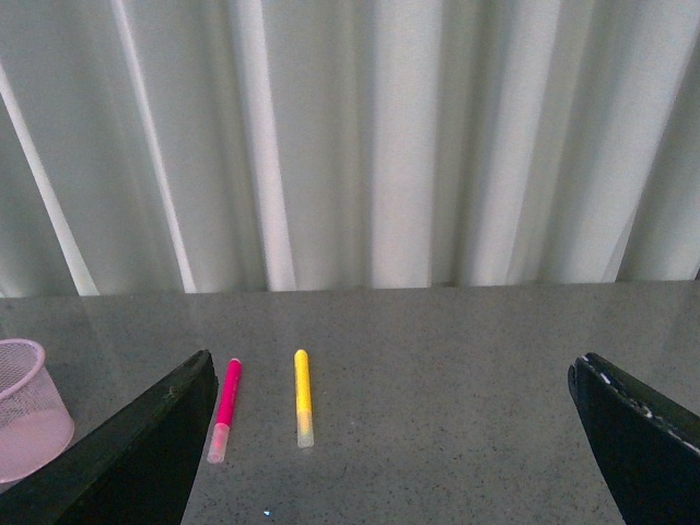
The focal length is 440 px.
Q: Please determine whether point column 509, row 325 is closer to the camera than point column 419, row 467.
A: No.
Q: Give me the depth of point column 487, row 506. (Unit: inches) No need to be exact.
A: 14
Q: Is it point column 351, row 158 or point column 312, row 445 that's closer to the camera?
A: point column 312, row 445
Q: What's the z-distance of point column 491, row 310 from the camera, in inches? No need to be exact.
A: 24
